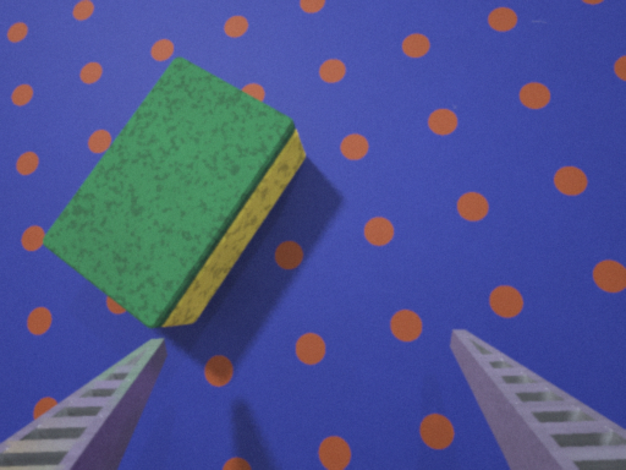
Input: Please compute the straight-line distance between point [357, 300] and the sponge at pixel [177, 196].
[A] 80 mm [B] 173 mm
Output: [A] 80 mm
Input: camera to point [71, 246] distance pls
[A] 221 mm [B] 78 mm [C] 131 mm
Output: [C] 131 mm
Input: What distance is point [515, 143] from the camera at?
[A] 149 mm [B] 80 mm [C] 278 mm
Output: [A] 149 mm
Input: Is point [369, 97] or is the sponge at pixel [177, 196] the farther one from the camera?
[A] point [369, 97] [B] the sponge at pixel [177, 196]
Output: [A] point [369, 97]
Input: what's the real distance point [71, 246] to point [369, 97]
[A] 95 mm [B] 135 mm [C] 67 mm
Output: [B] 135 mm
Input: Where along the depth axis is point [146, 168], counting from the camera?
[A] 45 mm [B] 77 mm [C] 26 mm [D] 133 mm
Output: [D] 133 mm
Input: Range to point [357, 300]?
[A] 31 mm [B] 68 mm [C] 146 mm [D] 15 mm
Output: [C] 146 mm
